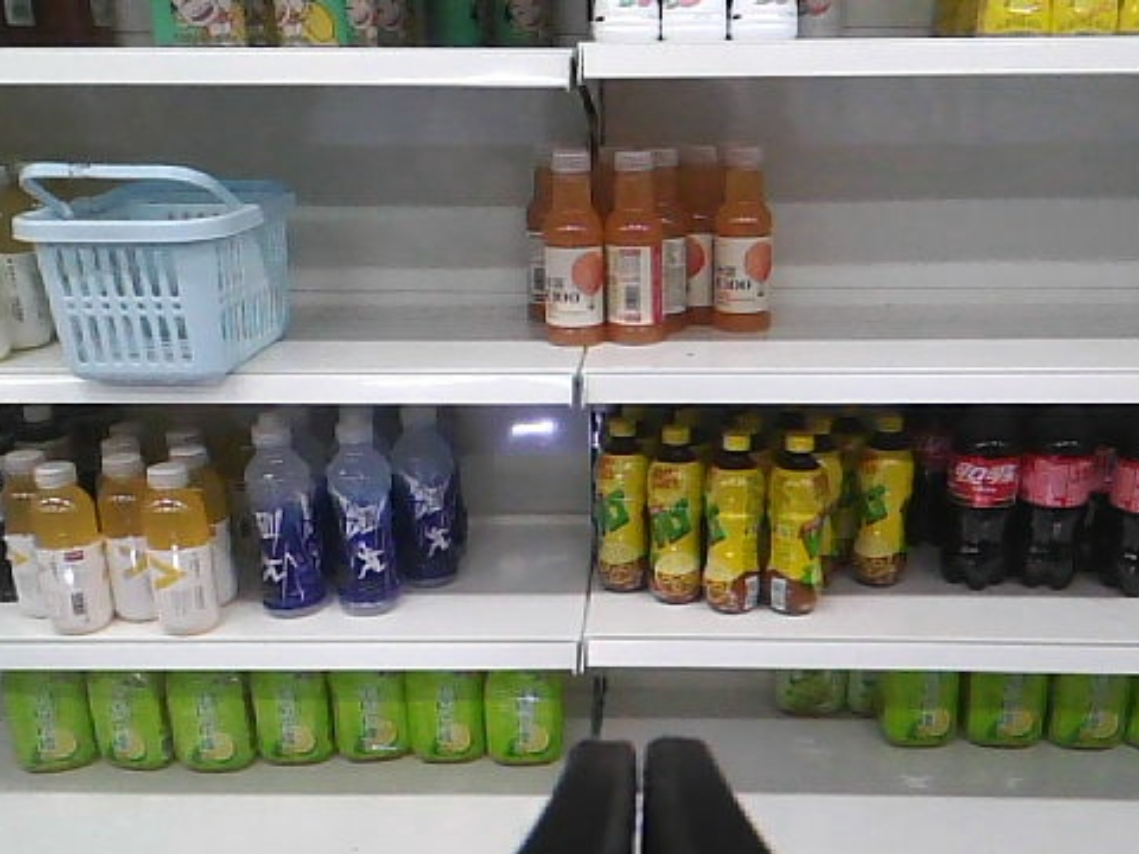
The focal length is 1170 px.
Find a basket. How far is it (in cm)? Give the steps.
Pixel: (164, 271)
Endpoints: (42, 271), (286, 279)
Size in the image = sqrt((286 - 42)^2 + (279 - 271)^2) = 244 px
Real size ≈ 23.5 cm
Distance from the camera = focal length * real size / size in the image = 1170 * 23.5 / 244 = 112.7 cm
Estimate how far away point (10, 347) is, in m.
1.184
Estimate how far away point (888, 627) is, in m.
1.244
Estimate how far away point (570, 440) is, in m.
1.513
